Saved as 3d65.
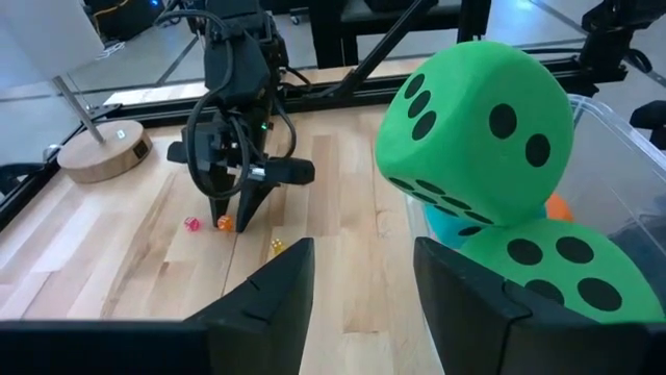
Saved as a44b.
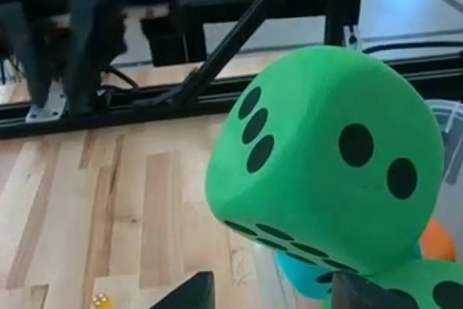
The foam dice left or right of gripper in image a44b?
right
